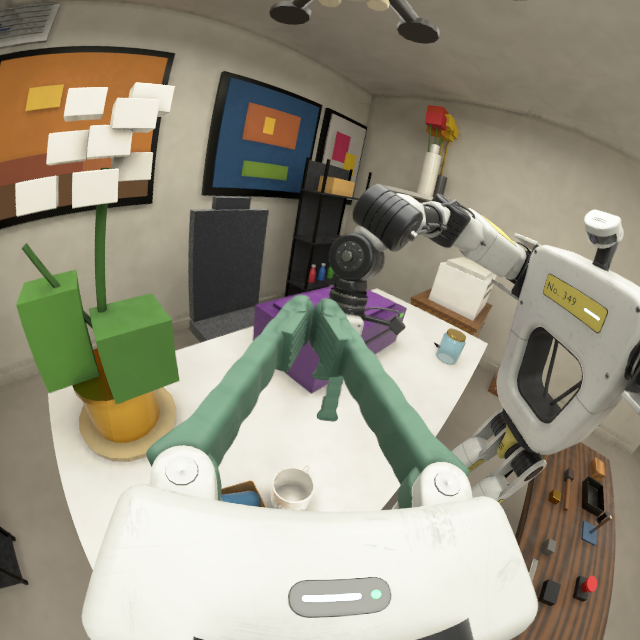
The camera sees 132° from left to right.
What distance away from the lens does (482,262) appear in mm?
638

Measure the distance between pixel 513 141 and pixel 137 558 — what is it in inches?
139.56

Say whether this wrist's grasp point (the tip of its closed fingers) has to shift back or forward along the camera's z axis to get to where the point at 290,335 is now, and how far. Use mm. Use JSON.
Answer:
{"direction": "back", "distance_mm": 43}

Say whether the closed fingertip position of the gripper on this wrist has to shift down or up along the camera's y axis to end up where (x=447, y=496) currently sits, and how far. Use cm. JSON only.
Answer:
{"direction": "down", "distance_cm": 5.2}

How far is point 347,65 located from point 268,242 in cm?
227.4

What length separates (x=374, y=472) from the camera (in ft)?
2.614

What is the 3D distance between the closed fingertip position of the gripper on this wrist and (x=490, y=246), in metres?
0.639

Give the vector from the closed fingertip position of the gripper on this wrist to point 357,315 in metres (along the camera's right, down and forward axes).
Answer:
(0.064, -0.007, 0.258)

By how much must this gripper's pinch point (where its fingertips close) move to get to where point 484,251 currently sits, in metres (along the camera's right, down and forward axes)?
(0.427, -0.175, 0.435)

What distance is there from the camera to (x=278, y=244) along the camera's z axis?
3129mm

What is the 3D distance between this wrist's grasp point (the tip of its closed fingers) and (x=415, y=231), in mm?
301

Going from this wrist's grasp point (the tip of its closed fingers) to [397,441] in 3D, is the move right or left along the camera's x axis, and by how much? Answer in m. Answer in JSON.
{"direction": "right", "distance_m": 0.034}

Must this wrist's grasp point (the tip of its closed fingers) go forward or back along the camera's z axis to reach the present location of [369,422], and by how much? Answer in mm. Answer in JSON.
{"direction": "back", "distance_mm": 62}

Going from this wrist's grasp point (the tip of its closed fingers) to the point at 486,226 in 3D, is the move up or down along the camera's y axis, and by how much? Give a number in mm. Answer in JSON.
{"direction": "up", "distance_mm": 230}

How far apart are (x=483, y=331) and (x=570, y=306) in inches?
110.24

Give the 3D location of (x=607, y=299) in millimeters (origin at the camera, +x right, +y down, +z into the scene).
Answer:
(593, -42, 353)

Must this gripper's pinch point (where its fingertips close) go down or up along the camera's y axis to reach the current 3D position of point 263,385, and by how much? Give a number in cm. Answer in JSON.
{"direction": "down", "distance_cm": 3.0}

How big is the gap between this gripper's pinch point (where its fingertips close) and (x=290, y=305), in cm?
2.4

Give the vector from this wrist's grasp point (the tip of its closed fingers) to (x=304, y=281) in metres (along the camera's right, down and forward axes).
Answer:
(-0.153, -0.394, 2.654)

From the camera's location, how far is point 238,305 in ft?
6.613
